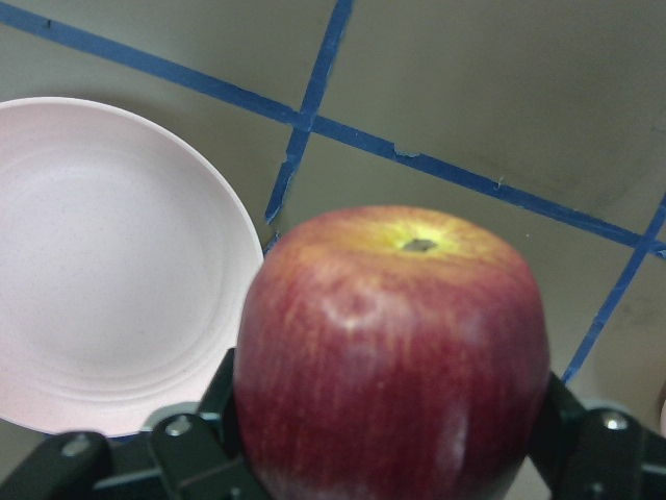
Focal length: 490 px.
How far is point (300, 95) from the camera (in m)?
0.275
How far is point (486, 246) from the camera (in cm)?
12.5
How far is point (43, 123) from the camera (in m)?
0.247
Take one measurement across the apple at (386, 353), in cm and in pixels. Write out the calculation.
Actual size ≈ 7.5 cm
Edge pixels: (236, 353), (547, 353)
Apparent size = 547 − 236 = 311 px
